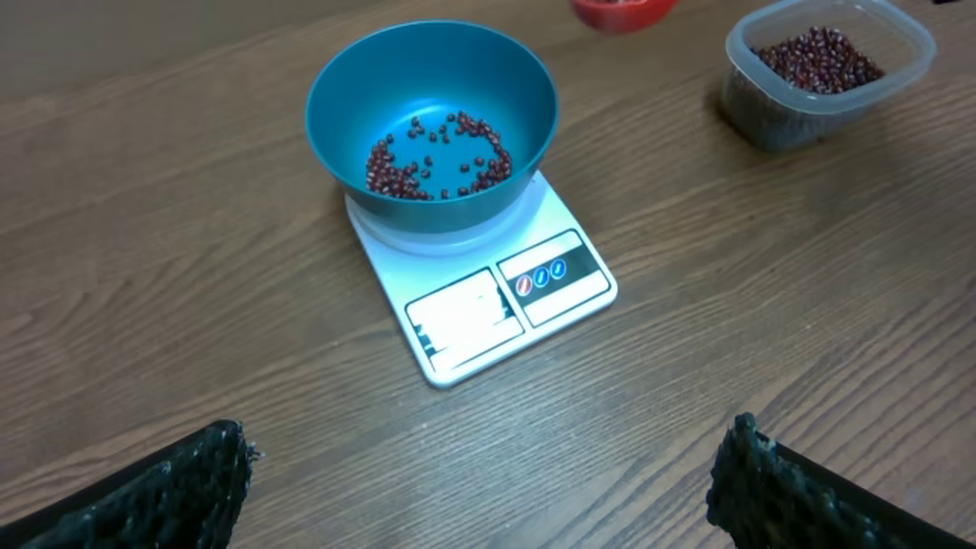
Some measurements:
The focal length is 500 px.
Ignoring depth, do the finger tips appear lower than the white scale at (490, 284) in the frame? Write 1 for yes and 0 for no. 1.
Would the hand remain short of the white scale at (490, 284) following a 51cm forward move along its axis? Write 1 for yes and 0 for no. 0
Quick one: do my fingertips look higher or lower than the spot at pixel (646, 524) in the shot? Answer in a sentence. The fingertips are higher in the shot.
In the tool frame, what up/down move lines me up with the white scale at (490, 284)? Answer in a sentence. The TCP, moving up or down in the gripper frame to center on the white scale at (490, 284), needs to go 0.090m down.
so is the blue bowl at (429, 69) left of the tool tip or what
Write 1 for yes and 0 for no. 1
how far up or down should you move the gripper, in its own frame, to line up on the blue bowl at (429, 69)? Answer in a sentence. The gripper's vertical error to the blue bowl at (429, 69), expressed in its own frame, is 0.047m up.
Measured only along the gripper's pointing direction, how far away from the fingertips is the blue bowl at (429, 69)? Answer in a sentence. The approach-axis offset between the TCP and the blue bowl at (429, 69) is 0.350m.
